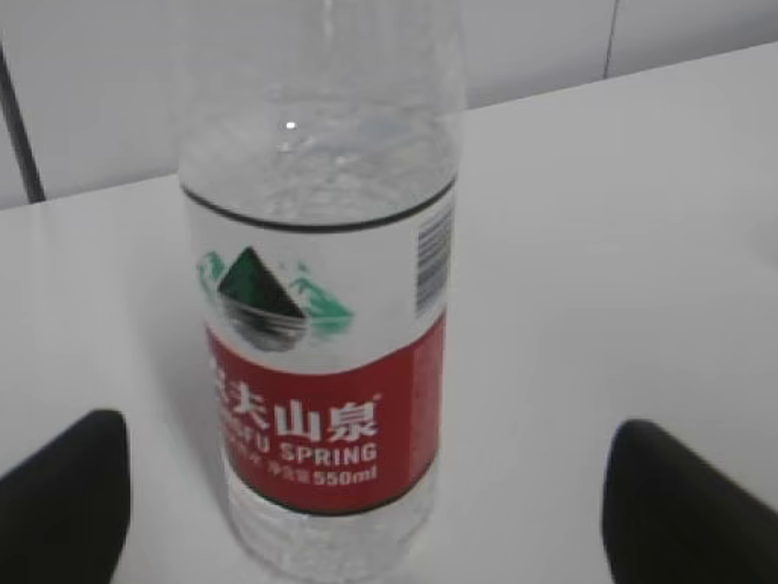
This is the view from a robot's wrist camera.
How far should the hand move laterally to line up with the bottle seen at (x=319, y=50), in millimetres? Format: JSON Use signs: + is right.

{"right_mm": -29}

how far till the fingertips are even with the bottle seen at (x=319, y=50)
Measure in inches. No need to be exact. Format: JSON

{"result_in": 14}

